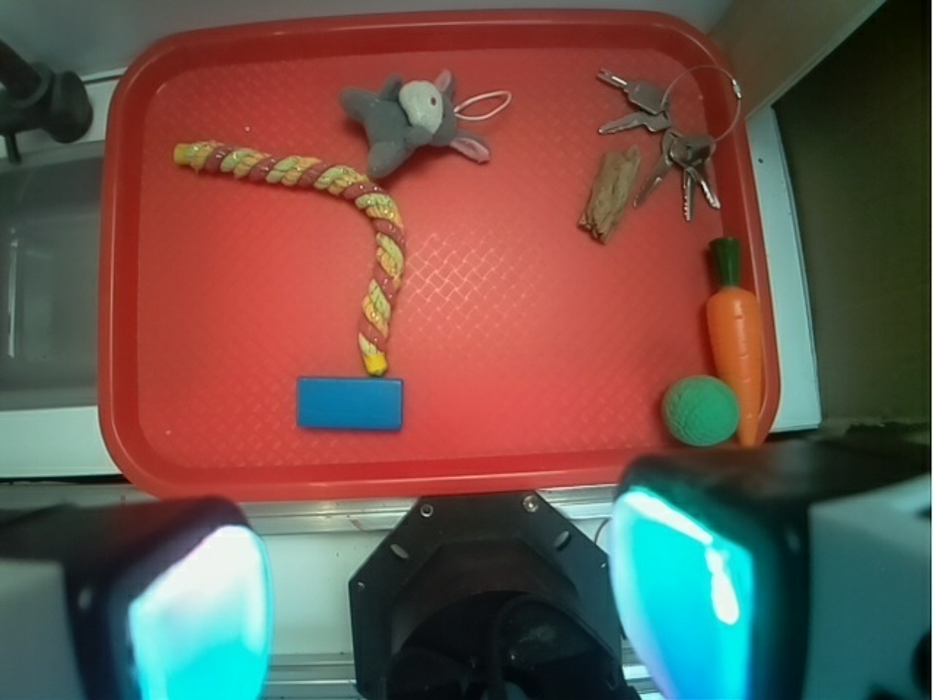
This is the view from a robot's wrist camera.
### Before I do anything, I need to know how wide the brown tag is.
0.9 inches

### Work out how far the red tray is from the camera's viewpoint.
11.7 inches

### What's the distance from my viewpoint to the gray animal?
11.3 inches

